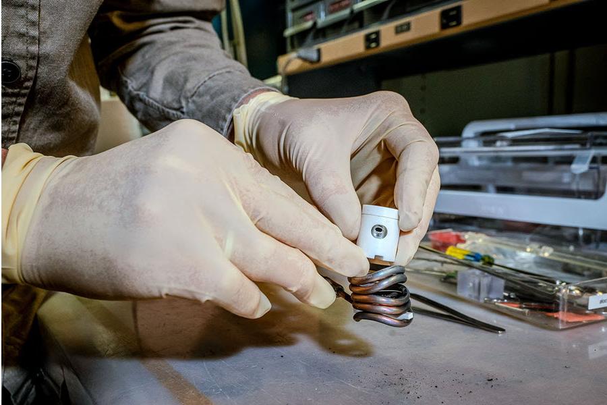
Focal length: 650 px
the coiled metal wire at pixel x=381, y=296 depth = 14 in.
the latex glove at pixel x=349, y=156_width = 3 in.
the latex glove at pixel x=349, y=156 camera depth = 16 in.
